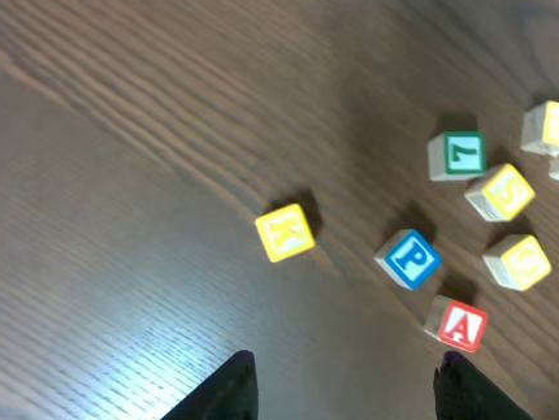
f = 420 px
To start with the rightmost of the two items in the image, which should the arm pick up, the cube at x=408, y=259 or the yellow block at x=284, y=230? the cube
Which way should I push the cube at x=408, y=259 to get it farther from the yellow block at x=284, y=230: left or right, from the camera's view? right
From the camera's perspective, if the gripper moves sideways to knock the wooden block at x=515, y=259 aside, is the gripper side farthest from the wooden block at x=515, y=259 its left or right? left
